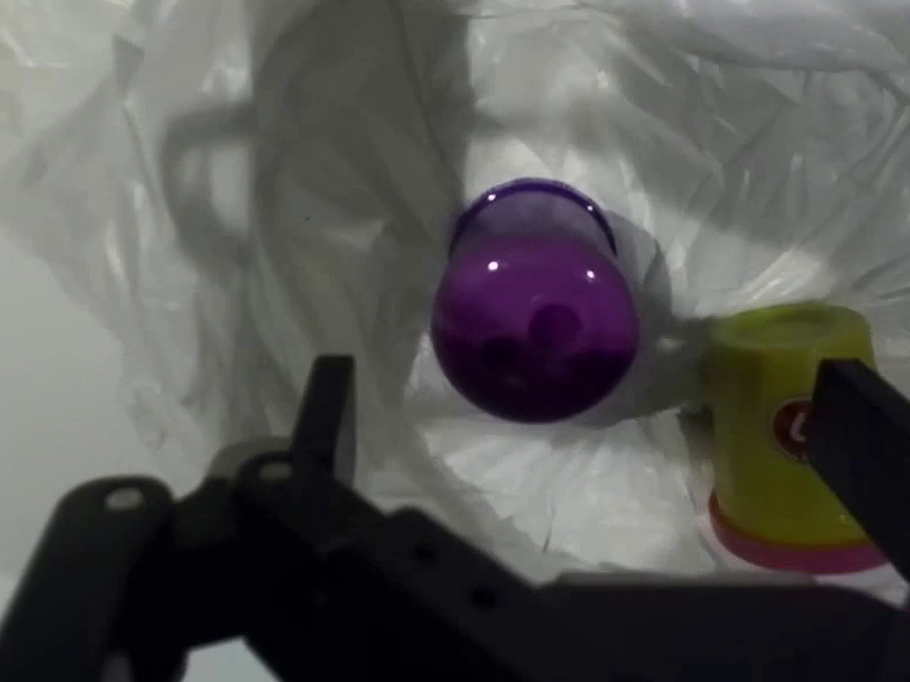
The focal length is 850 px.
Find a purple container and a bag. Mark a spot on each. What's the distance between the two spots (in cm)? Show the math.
Purple container: at (532, 306), depth ≈ 18.3 cm
Bag: at (774, 40), depth ≈ 19.0 cm
Offset across the image ≈ 8.1 cm
Depth offset = 19.0 − 18.3 = 0.7 cm
Straight-line distance = √(offset across the image² + depth offset²) = √(8.1² + 0.7²) = 8.1 cm
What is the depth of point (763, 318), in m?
0.227
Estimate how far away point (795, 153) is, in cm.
21.3
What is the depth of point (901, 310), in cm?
22.7
